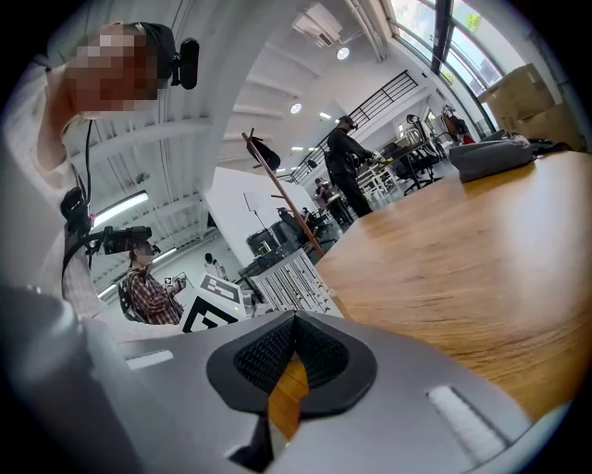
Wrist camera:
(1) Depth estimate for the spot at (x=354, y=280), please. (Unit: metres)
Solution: ~0.300 m.
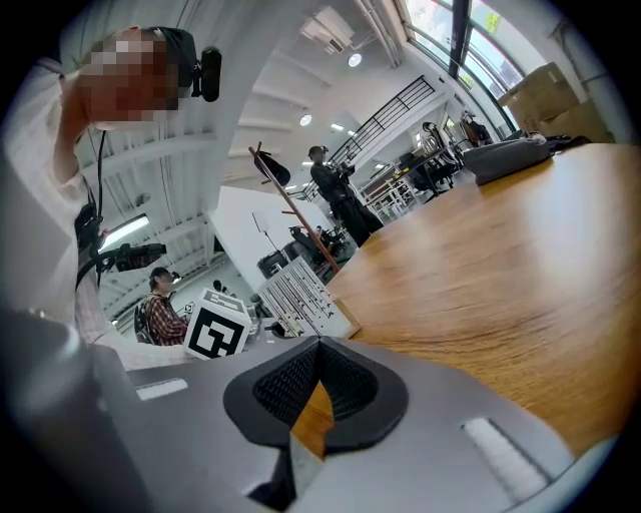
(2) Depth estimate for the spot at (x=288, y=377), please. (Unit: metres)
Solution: ~0.064 m.
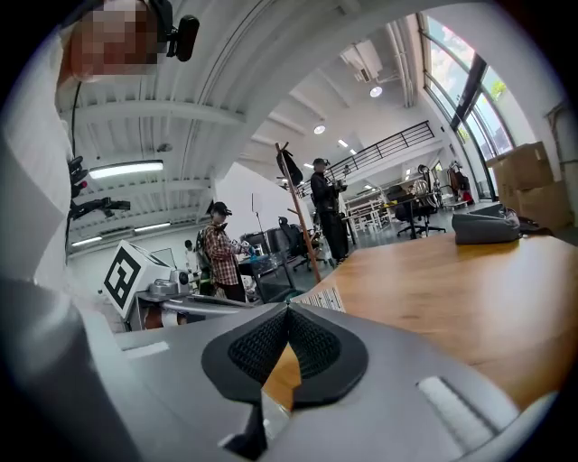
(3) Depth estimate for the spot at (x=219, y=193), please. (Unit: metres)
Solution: ~2.669 m.
